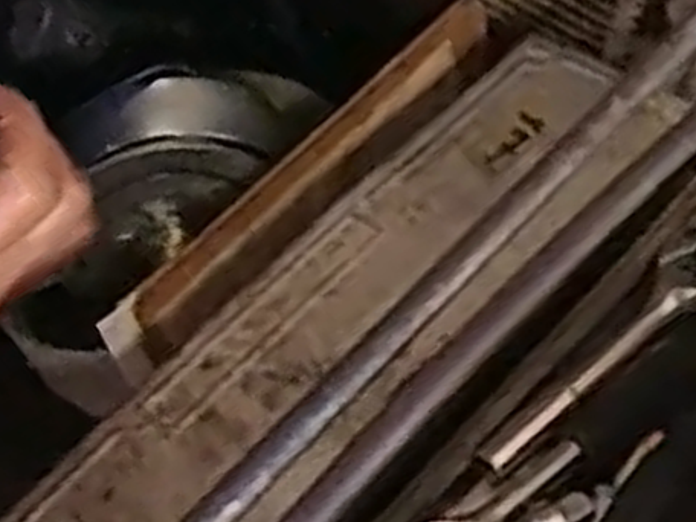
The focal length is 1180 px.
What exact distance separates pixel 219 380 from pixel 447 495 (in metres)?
0.089

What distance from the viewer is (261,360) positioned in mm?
389

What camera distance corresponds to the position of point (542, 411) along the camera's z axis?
41.4 centimetres

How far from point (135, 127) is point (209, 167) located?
3.4cm

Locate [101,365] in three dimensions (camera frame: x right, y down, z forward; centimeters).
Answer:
(-9.8, 4.1, 46.4)

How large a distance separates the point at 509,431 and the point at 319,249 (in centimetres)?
9.0

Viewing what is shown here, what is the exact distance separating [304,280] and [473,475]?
0.289ft

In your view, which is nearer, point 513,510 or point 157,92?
point 513,510

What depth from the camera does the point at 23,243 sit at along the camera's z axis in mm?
342

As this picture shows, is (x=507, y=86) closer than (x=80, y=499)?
No

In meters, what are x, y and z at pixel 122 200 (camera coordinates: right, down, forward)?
(-0.092, -0.025, 0.478)

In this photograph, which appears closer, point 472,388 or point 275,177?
point 472,388

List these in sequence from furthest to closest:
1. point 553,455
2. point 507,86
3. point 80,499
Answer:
point 507,86
point 553,455
point 80,499

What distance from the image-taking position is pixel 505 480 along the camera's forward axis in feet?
1.317

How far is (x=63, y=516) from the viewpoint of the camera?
1.174ft

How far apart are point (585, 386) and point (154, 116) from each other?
19.7cm

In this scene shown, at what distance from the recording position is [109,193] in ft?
1.548

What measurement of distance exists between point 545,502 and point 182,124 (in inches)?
8.11

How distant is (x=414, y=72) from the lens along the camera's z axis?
0.503m

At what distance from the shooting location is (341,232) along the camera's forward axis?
416 mm

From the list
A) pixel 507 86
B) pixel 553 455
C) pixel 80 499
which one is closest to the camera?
pixel 80 499

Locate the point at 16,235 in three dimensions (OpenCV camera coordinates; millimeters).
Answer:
(-96, -7, 336)

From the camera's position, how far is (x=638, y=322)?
43.2 centimetres
